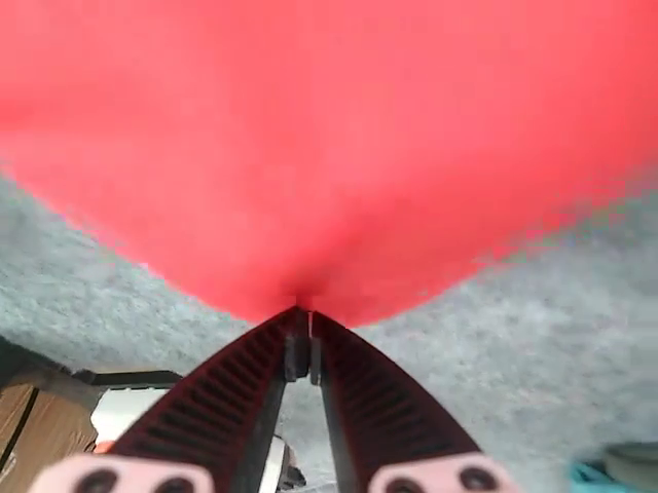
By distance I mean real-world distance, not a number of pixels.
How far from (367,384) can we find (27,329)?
0.187m

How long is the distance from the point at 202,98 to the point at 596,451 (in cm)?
20.2

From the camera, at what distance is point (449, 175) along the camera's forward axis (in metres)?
0.110

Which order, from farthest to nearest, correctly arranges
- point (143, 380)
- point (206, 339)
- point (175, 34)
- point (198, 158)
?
point (143, 380), point (206, 339), point (198, 158), point (175, 34)

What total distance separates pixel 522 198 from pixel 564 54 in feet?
0.113

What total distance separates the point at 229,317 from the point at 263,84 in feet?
0.324

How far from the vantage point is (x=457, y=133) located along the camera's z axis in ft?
0.338

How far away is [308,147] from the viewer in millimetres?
111

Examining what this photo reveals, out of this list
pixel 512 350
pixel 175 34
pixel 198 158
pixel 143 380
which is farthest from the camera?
pixel 143 380

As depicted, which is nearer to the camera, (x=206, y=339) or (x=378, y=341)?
(x=378, y=341)

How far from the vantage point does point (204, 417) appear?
8.8 centimetres

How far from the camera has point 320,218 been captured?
124 mm

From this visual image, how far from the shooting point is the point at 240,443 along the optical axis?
0.083 m

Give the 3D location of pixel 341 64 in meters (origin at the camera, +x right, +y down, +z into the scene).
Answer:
(0.000, -0.038, 0.096)

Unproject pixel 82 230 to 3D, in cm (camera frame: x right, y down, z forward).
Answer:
(-8.5, -0.5, 15.4)

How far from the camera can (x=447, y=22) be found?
0.294ft

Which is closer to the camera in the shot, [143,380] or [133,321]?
[133,321]

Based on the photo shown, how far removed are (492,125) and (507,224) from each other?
0.028m

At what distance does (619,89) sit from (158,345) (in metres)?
0.187

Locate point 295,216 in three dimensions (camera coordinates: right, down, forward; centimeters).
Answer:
(-1.2, -0.8, 12.6)

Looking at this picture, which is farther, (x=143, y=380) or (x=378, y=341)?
(x=143, y=380)

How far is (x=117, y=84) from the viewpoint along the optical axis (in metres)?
0.107

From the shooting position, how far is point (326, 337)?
122mm
